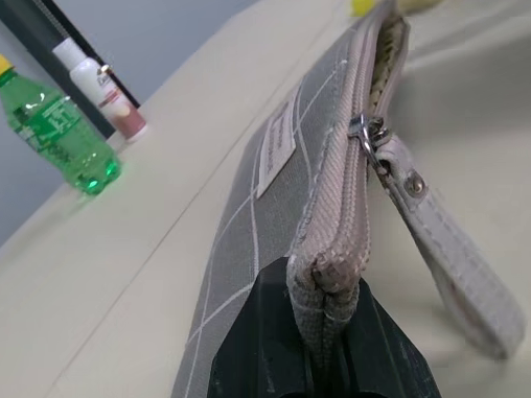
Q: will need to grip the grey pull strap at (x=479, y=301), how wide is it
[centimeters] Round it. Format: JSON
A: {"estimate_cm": 1}
